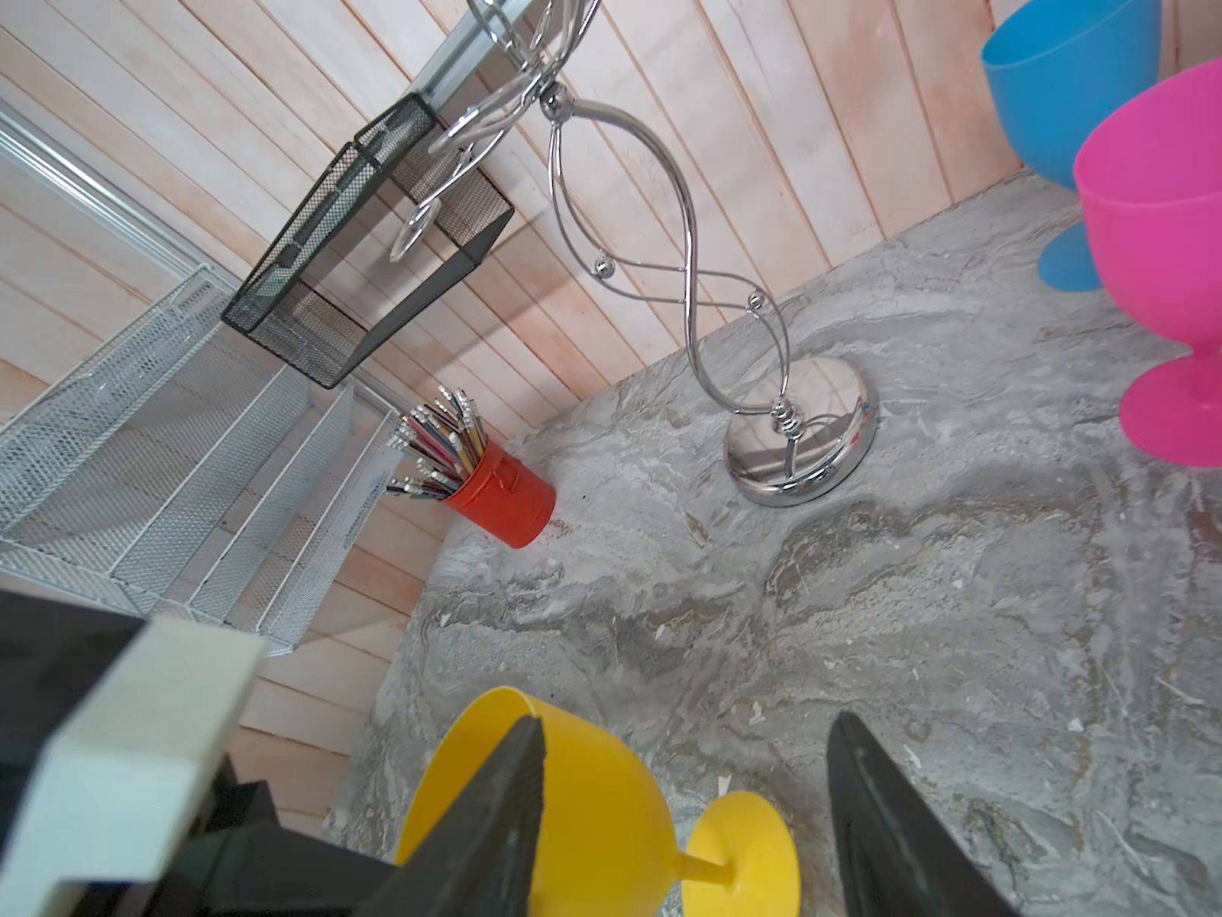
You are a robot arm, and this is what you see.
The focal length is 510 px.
For a 5 in opening, is the red pencil cup at (508,501) narrow enough?
Yes
Report the point-to-point distance between the rack at (162,472) and the red pencil cup at (508,501). Report lengths in inches.
15.1 in
From the camera, how far is the rack at (162,472)? Report lengths in inches.
22.9 in
what depth is the red pencil cup at (508,501) at
Report lengths in inches.
24.5 in
